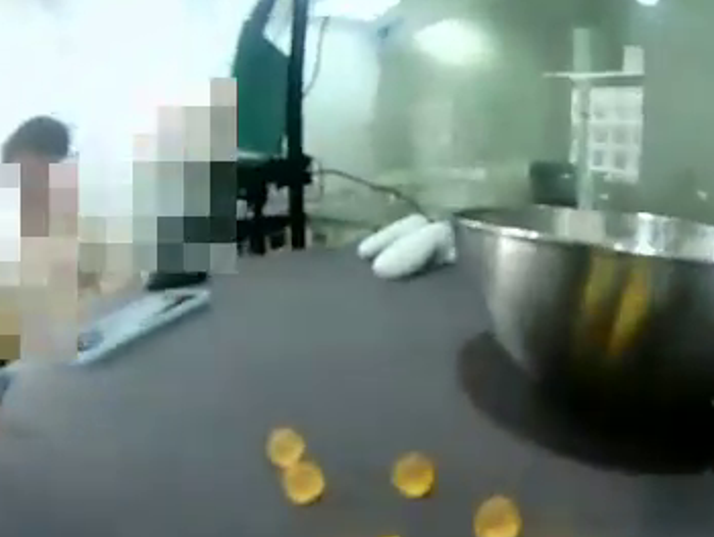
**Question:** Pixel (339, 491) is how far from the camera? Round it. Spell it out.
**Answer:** fifteen centimetres

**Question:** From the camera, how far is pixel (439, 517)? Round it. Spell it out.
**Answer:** thirteen centimetres

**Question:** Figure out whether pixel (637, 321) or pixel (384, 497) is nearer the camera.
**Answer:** pixel (637, 321)

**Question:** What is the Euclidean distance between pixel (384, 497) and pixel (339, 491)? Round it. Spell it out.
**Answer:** two centimetres

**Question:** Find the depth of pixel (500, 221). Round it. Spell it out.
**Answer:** twenty-six centimetres

